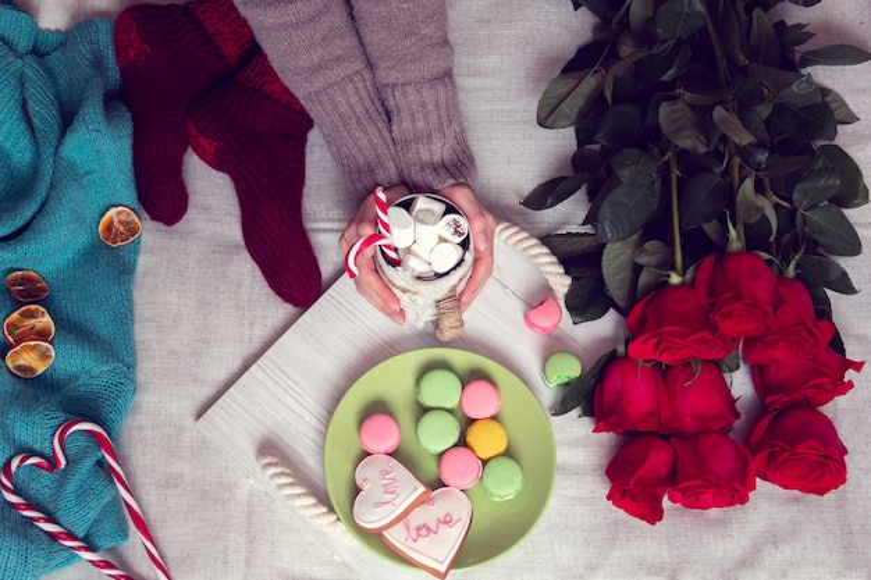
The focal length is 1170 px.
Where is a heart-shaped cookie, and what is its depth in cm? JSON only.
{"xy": [384, 493], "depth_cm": 116.3}
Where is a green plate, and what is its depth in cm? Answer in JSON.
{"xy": [425, 465], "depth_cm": 119.9}
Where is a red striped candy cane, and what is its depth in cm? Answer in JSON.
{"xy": [386, 226], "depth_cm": 109.9}
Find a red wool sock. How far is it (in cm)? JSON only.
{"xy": [263, 173], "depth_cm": 132.4}
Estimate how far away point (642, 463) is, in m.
1.14
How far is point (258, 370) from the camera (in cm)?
125.7
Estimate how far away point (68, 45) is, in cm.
137.7
